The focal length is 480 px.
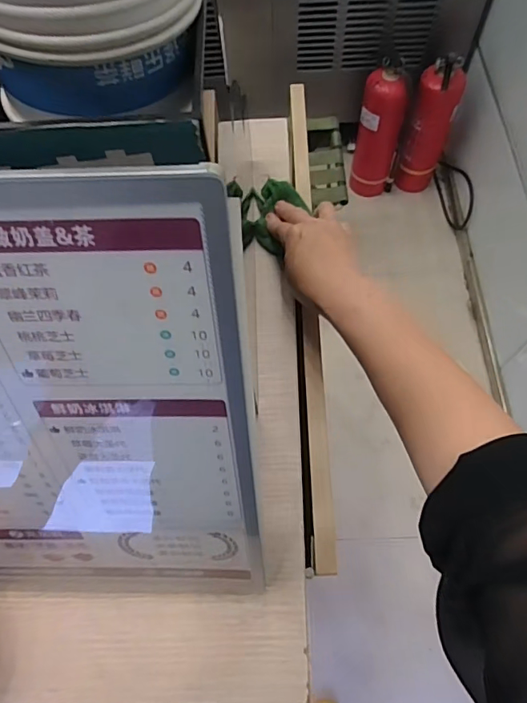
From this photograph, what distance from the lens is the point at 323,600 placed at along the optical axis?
110.8cm

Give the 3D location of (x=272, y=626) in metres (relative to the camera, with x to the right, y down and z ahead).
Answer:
(0.007, 0.206, 0.359)

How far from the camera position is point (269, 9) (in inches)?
47.95

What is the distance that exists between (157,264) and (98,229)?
0.92 inches

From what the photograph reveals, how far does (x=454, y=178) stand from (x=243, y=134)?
1132 millimetres

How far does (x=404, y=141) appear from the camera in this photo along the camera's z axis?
138.1 centimetres

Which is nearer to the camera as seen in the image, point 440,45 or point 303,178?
point 303,178

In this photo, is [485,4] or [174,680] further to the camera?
[485,4]

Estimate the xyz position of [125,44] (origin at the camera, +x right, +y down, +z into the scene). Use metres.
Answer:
(-0.047, -0.105, 0.165)

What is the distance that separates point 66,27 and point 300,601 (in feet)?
1.224

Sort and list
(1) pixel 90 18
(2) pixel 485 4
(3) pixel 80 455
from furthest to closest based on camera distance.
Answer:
(2) pixel 485 4
(3) pixel 80 455
(1) pixel 90 18

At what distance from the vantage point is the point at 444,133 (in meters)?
1.363

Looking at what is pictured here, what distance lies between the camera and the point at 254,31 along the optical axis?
1258mm

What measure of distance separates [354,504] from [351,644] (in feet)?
0.983

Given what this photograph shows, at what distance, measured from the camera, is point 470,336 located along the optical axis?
1.321m

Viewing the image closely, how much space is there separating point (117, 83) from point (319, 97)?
142.5 centimetres

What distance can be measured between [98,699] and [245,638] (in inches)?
4.38

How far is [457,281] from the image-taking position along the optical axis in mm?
1405

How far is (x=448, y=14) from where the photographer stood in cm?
119.9

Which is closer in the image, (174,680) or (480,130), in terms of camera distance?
(174,680)

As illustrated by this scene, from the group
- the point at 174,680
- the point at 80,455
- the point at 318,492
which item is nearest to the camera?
the point at 80,455

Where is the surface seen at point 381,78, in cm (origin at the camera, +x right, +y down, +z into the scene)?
(30.6, -70.6, 124.2)

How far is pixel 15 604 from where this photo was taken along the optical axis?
1.213ft
